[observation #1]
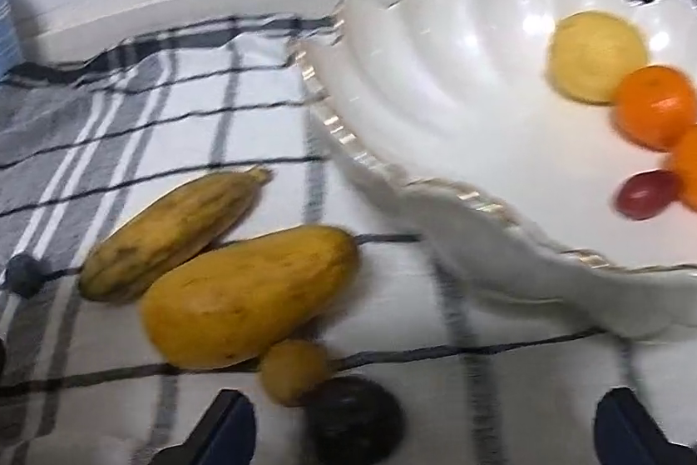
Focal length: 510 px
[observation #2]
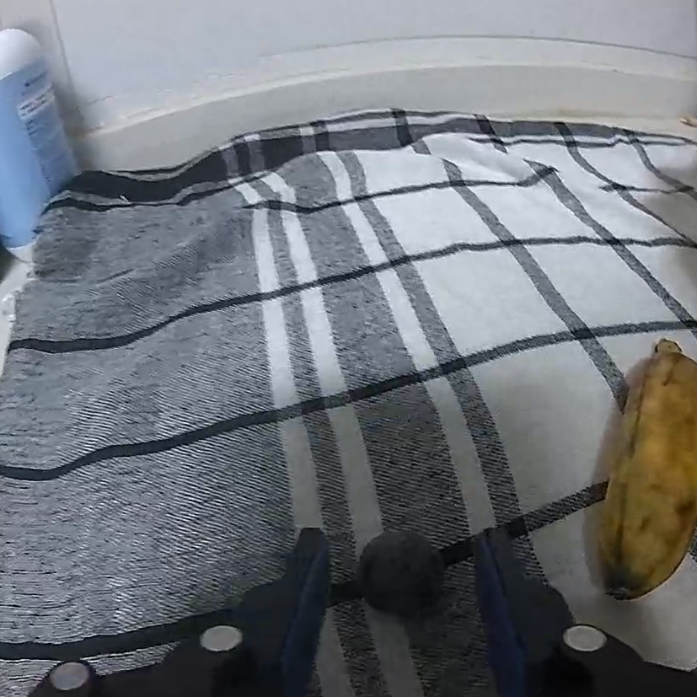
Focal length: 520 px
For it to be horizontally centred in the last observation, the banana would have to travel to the left.
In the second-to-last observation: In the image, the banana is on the left.
